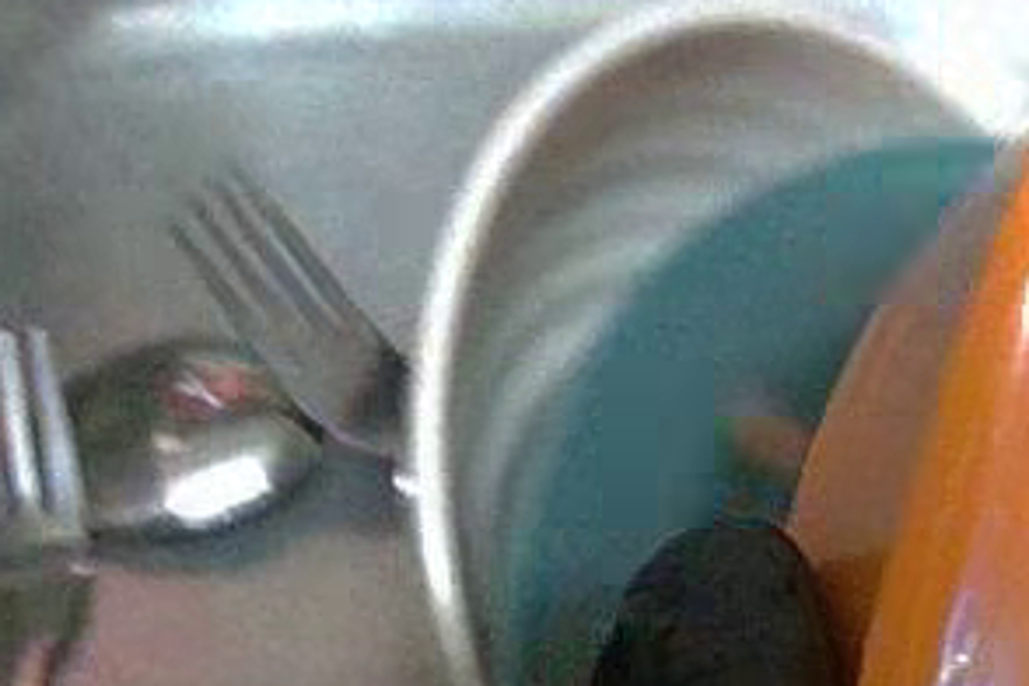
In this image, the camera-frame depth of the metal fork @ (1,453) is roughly 220 mm.
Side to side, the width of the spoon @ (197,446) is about 35 mm.
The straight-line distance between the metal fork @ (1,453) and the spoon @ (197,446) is 29 mm.
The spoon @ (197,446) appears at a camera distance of 231 mm.
